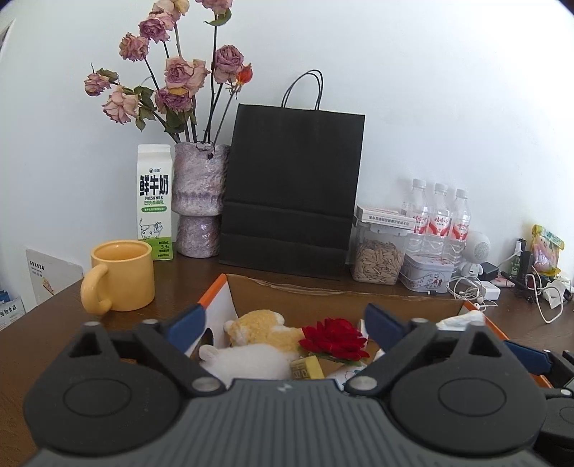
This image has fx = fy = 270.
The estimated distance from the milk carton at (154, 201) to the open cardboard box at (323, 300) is 36.9 cm.
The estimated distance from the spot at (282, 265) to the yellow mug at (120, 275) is 31.3 cm.
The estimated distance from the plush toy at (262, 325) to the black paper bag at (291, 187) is 31.1 cm.
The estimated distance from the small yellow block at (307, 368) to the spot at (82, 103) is 94.9 cm.
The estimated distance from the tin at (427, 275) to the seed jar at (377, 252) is 12.1 cm.
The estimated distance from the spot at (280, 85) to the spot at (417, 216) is 43.4 cm.
